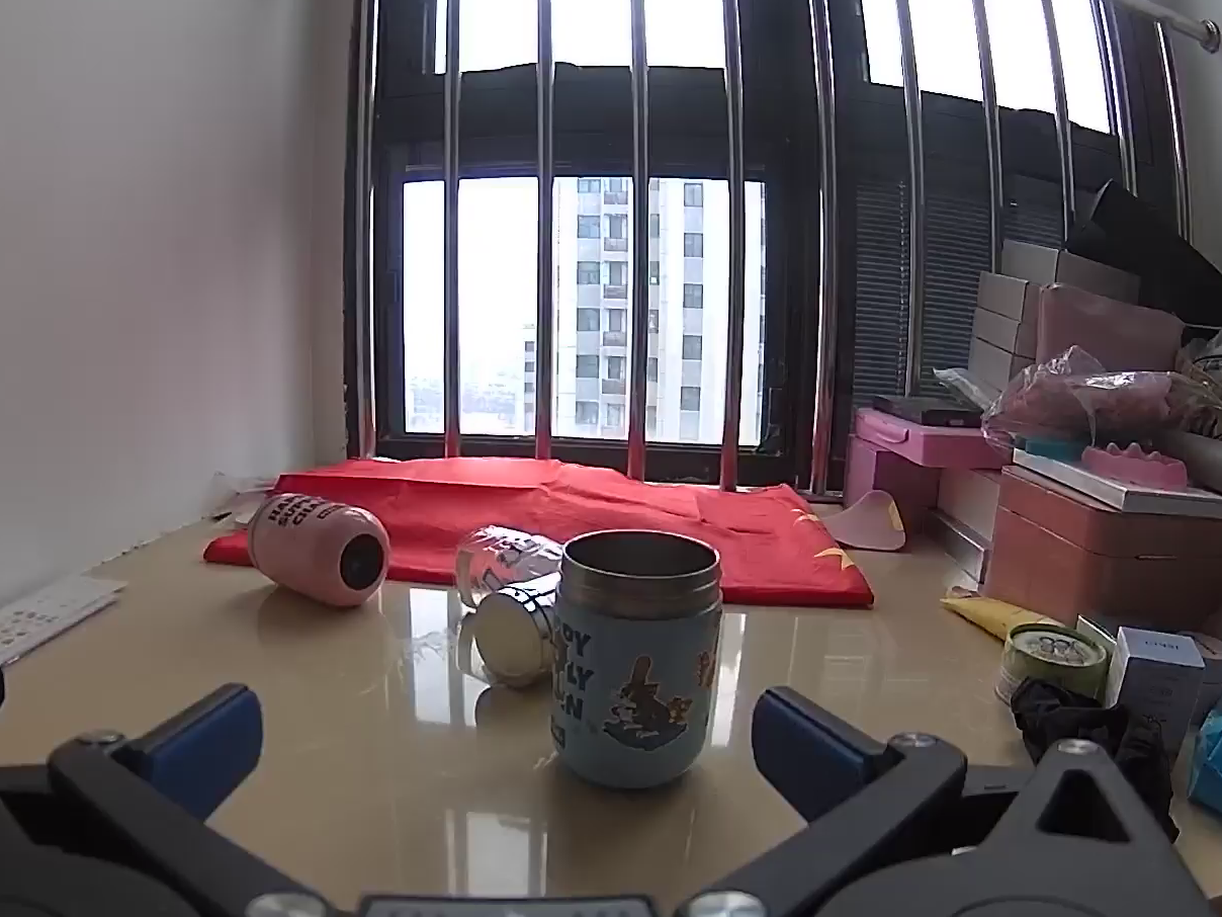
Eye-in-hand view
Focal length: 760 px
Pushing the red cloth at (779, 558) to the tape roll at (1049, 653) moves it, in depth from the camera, closer
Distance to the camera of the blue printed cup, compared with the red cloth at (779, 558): closer.
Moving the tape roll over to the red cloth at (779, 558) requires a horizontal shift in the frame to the left.
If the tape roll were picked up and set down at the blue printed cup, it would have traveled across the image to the left.
